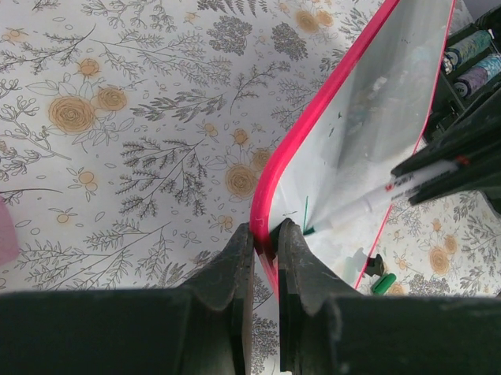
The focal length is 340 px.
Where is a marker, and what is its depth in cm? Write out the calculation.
Pixel: (402, 187)
Edges: (314, 223), (457, 165)
Span in the image = √((457 − 314)² + (223 − 165)²) = 154 px
True span ≈ 7.3 cm
Depth = focal length × true span / span in the image = 340 × 7.3 / 154 = 16.1 cm
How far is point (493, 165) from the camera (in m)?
0.14
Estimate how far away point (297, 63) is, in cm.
48.0
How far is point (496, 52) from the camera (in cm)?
65.3
